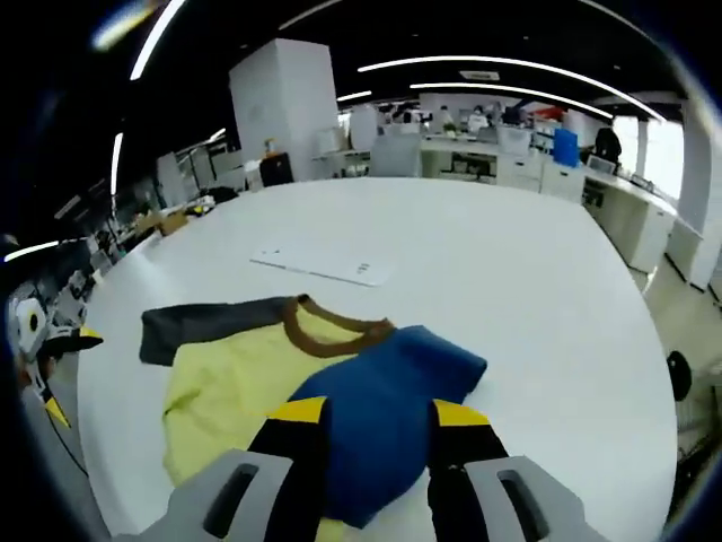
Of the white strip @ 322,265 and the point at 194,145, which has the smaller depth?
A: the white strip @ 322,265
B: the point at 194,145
A
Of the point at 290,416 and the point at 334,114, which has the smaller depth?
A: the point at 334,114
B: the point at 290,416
B
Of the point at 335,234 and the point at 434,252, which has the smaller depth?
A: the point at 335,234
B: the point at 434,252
B
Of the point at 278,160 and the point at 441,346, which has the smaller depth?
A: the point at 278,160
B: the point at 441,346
B
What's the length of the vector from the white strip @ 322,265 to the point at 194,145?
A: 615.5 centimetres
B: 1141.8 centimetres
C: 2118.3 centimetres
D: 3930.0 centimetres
A
